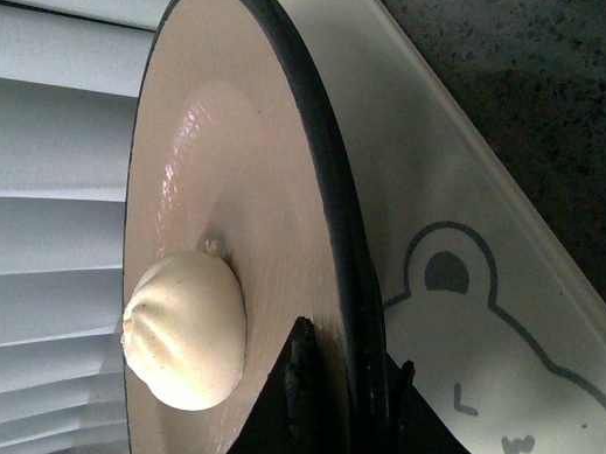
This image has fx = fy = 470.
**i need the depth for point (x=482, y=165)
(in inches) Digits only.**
4.9

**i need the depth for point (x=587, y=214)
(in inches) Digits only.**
4.3

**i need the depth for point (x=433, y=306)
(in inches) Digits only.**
5.6

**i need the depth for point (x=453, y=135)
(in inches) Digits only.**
5.3

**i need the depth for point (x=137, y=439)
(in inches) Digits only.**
9.2

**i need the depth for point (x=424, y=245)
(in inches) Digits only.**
5.7

